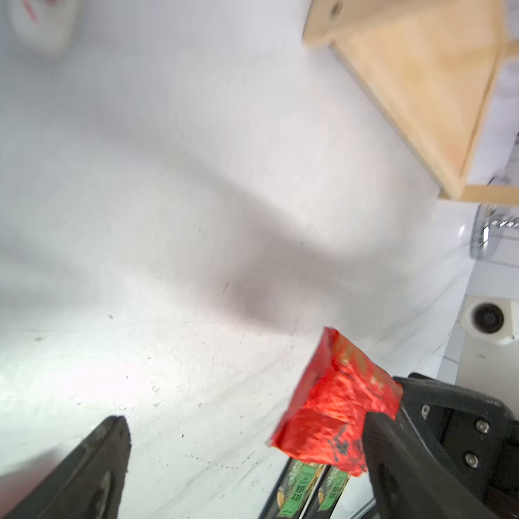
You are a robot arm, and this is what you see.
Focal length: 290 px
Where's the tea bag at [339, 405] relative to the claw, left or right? right
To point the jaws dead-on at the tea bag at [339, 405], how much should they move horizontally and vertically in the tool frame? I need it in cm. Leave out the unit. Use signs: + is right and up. (4.5, -2.5)
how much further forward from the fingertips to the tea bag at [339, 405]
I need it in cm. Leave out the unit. 2.7
